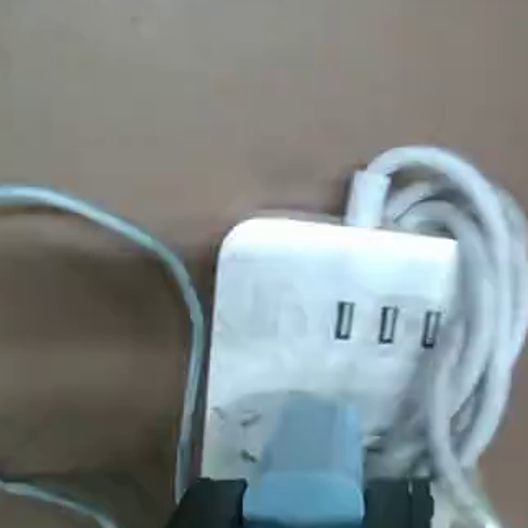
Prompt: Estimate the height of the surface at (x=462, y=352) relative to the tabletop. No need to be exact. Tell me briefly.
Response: Relative to the tabletop, the height of the surface at (x=462, y=352) is 6 centimeters.

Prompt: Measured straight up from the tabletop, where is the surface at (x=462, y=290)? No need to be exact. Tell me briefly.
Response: Relative to the tabletop, the height of the surface at (x=462, y=290) is 5 centimeters.

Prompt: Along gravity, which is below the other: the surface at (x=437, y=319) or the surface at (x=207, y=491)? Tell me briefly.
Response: Of the surface at (x=437, y=319) and the surface at (x=207, y=491), the surface at (x=437, y=319) is lower.

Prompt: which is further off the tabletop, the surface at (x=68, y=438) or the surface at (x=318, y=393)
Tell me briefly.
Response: The one that's higher is the surface at (x=318, y=393).

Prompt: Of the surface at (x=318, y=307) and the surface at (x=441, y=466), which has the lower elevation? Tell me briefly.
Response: Of the surface at (x=318, y=307) and the surface at (x=441, y=466), the surface at (x=318, y=307) is lower.

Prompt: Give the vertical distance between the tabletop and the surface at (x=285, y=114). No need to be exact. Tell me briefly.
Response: Measured up from the tabletop, the surface at (x=285, y=114) is at 0 centimeters.

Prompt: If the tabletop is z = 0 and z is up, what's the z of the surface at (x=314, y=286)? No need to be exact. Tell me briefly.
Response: Relative to the tabletop, the height of the surface at (x=314, y=286) is 3 centimeters.

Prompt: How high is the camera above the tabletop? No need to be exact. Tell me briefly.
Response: The lens's height over the tabletop is 21 centimeters.

